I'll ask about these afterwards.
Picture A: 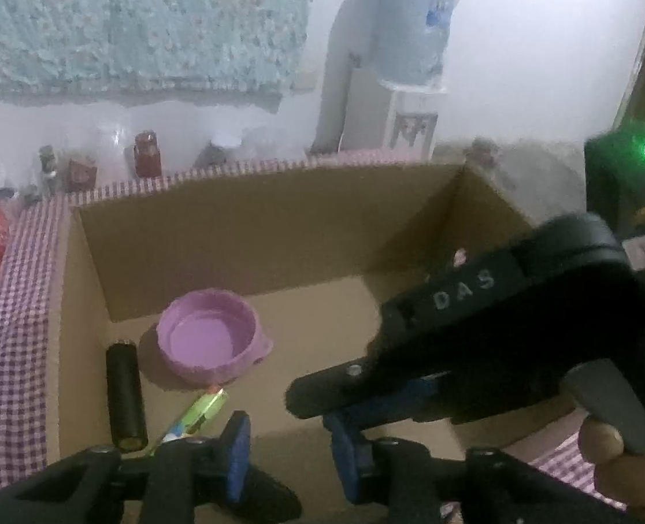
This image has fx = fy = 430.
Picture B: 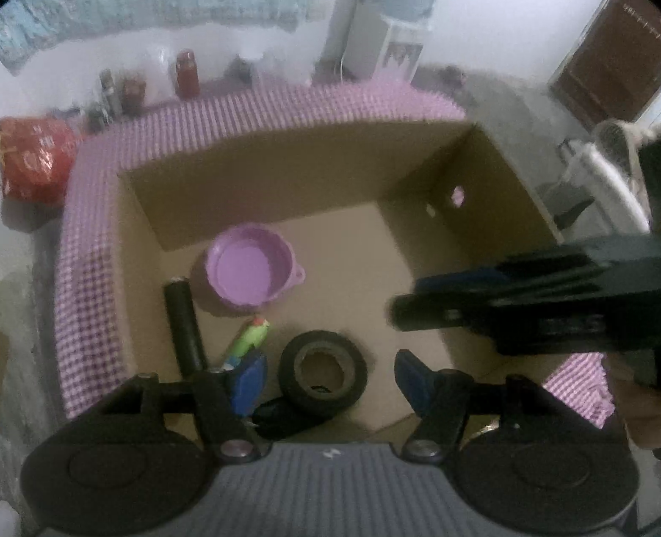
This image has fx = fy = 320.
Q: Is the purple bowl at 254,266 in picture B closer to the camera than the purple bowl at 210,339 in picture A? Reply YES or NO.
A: YES
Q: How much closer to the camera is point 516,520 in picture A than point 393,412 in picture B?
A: 18.1 centimetres
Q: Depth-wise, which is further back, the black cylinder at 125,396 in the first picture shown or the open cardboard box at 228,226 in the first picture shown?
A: the open cardboard box
